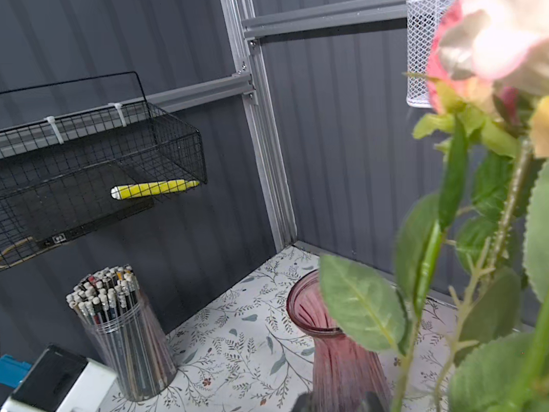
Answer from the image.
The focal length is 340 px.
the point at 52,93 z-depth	58.8 cm
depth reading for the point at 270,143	82.3 cm
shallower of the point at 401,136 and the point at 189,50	The point at 401,136
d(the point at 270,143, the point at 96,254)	39.8 cm
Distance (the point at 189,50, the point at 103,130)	21.3 cm
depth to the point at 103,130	62.0 cm
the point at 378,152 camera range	61.4 cm
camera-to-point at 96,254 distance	66.2 cm
